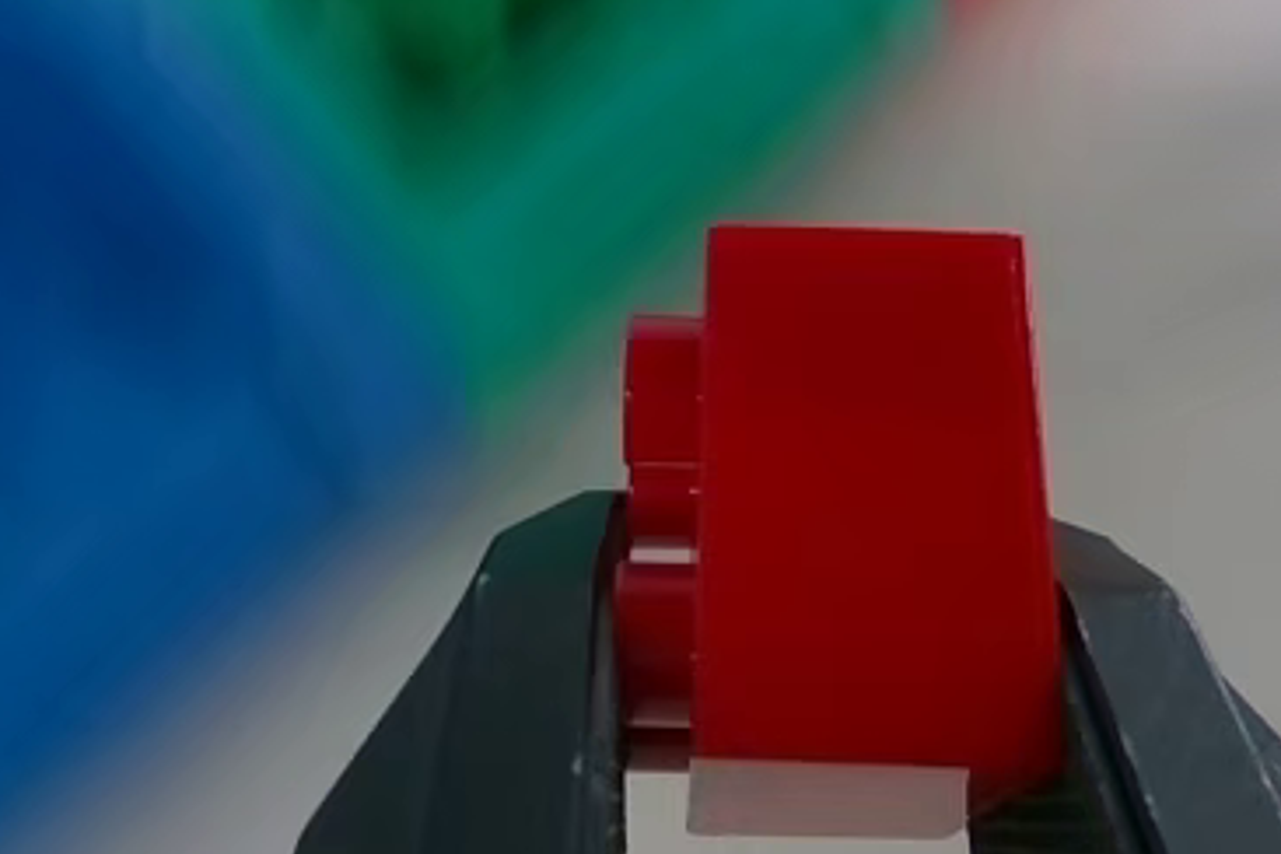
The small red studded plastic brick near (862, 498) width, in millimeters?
26 mm.

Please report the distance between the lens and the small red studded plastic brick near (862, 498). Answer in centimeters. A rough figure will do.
8 cm.

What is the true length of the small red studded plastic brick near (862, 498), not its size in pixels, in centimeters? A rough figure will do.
4 cm.

